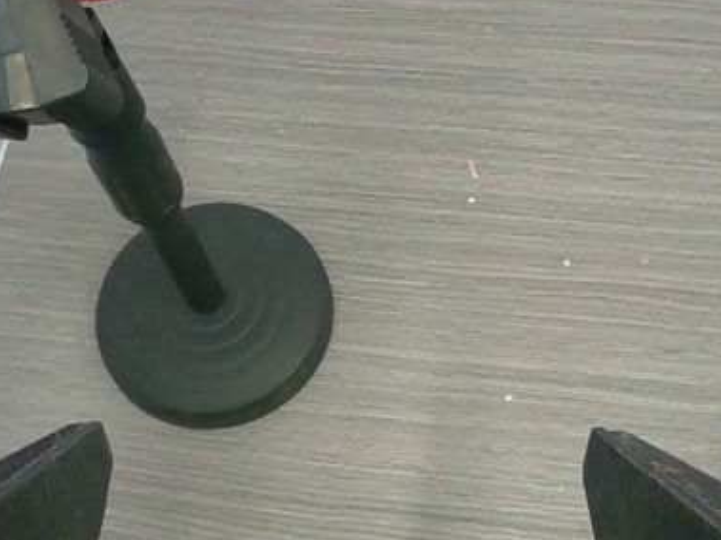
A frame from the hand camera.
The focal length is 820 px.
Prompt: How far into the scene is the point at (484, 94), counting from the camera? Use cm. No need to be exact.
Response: It's about 43 centimeters away.

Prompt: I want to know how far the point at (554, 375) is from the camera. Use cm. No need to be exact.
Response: I'd estimate 37 centimeters.

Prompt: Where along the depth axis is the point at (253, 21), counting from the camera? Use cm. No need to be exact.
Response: Looks like 46 centimeters.

